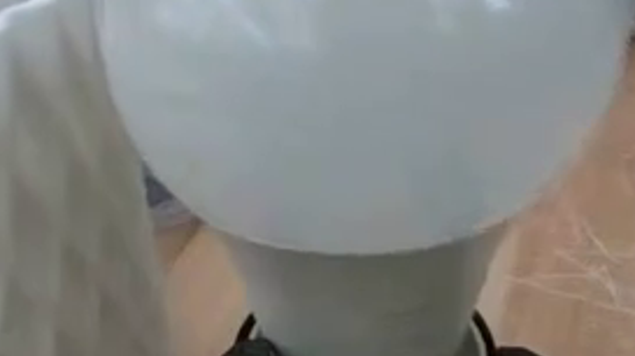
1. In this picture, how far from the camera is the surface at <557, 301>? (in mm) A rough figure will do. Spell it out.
two hundred thirty-three millimetres
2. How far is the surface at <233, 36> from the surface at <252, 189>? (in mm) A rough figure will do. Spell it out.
fourteen millimetres
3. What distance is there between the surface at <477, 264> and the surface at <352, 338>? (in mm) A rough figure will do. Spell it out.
seventeen millimetres
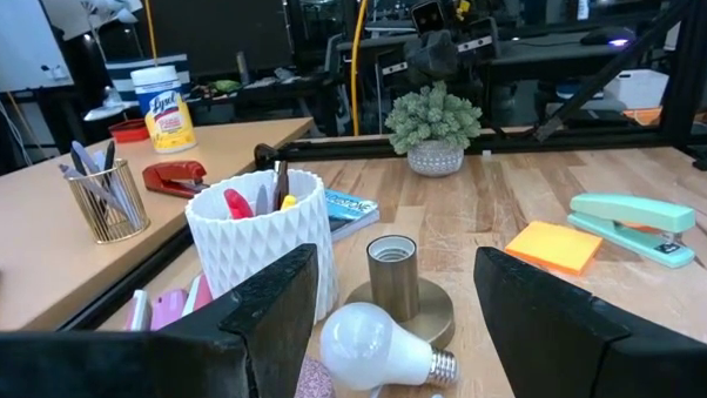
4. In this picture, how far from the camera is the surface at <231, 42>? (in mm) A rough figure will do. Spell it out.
two thousand four hundred sixty-four millimetres
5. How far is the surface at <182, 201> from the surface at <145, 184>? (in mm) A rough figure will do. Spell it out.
one hundred sixty-six millimetres
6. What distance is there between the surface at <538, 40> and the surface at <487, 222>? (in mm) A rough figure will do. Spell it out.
eight hundred thirty-eight millimetres
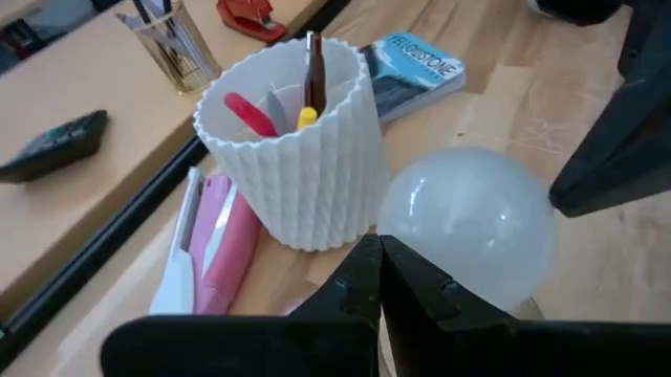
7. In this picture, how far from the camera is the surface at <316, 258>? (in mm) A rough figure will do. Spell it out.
two hundred seventy millimetres
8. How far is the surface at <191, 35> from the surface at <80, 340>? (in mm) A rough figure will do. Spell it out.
three hundred ninety-nine millimetres
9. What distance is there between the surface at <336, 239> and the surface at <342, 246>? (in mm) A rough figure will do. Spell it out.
eighteen millimetres
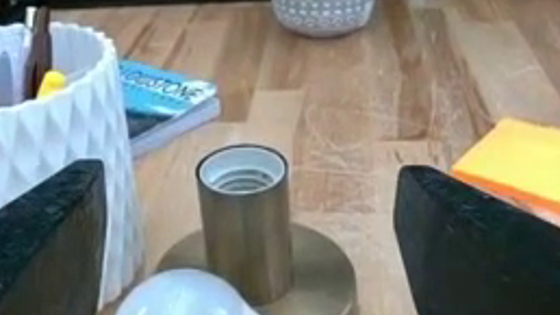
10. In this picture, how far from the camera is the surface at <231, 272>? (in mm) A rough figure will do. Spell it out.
three hundred seventeen millimetres
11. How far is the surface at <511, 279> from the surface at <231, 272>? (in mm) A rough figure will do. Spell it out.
two hundred forty-three millimetres
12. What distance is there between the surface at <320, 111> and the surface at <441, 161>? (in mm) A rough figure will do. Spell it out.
one hundred two millimetres
